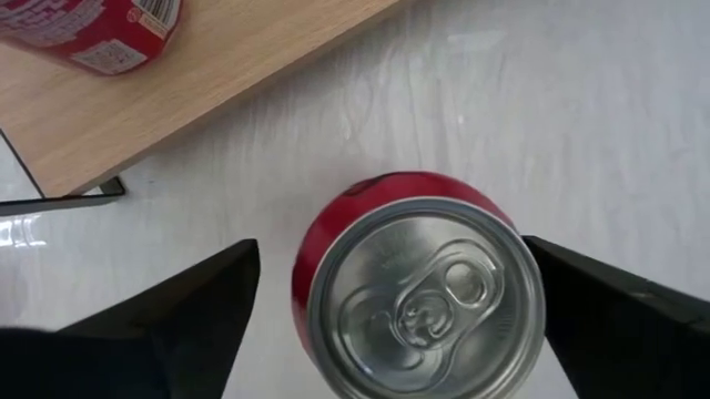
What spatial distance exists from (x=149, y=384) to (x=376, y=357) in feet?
0.149

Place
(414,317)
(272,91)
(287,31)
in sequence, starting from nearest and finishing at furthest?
(414,317), (287,31), (272,91)

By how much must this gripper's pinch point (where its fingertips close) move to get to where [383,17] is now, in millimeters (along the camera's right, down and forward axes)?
(3, -98, 48)

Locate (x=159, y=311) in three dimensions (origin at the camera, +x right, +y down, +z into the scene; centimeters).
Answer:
(-3.4, 2.0, 6.4)

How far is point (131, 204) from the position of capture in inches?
7.79

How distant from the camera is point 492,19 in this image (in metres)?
0.197

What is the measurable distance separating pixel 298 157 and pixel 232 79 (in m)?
0.060

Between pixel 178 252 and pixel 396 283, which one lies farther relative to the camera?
pixel 178 252

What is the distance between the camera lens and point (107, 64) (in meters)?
0.127

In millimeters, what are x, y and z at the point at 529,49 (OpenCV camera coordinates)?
(98, -83, 198)

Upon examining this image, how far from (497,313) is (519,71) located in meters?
0.163

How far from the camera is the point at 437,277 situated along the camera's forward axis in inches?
3.19

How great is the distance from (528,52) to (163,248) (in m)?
0.230

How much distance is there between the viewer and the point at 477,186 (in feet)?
0.657

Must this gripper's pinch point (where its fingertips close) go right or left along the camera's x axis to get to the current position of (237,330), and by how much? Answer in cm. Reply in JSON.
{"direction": "left", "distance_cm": 4.0}

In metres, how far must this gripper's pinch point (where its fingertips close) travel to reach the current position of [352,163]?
0.098

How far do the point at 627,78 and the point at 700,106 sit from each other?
45mm

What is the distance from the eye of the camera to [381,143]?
199mm

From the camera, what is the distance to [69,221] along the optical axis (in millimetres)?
198

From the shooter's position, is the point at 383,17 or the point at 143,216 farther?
the point at 143,216

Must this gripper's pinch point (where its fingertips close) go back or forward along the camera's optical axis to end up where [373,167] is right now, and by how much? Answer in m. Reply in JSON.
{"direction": "forward", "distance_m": 0.090}

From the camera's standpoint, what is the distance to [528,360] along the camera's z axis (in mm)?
81

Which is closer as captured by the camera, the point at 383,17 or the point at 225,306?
the point at 225,306

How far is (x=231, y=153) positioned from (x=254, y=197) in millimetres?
27

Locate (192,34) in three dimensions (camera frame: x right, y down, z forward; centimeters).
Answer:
(-6.6, -6.8, 14.8)

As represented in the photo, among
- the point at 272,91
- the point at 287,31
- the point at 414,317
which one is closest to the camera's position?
the point at 414,317

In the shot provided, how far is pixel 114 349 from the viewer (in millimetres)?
52
